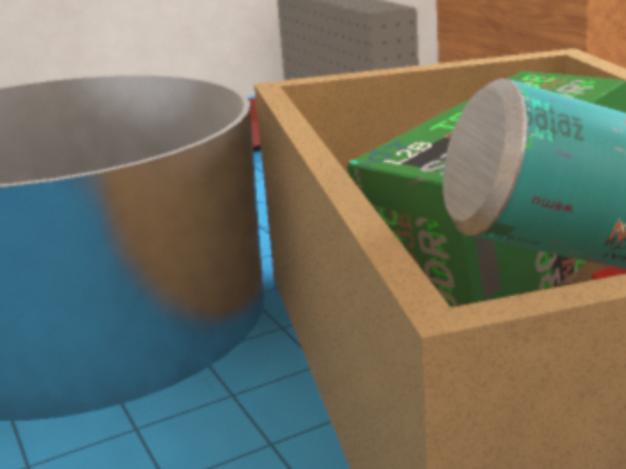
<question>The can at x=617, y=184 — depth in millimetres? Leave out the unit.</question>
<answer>275</answer>
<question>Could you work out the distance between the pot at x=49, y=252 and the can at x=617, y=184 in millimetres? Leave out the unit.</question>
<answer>247</answer>
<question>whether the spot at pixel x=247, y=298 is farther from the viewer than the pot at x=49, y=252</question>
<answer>yep</answer>
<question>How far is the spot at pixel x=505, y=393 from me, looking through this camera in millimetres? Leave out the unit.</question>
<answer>248</answer>
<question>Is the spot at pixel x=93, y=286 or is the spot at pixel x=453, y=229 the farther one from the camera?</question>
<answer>spot at pixel x=93, y=286</answer>
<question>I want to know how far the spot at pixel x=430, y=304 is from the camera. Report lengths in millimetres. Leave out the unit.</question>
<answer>252</answer>
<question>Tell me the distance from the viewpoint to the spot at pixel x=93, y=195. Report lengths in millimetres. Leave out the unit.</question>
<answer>401</answer>
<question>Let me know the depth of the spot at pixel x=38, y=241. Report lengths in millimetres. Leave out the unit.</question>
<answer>402</answer>
